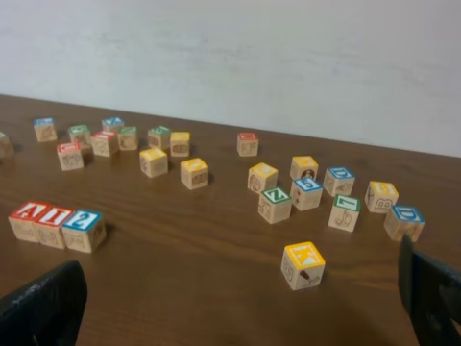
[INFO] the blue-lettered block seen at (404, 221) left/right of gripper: right
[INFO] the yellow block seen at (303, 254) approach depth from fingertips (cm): 17
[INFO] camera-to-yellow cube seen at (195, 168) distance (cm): 42
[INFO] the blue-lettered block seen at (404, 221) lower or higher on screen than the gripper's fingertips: higher
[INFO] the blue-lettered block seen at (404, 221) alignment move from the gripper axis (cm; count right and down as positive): 19, 13
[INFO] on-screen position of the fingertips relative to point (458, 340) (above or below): above
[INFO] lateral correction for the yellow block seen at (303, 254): right
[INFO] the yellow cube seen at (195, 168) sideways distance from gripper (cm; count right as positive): -6
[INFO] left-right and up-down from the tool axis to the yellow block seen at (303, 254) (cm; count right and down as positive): 6, 13
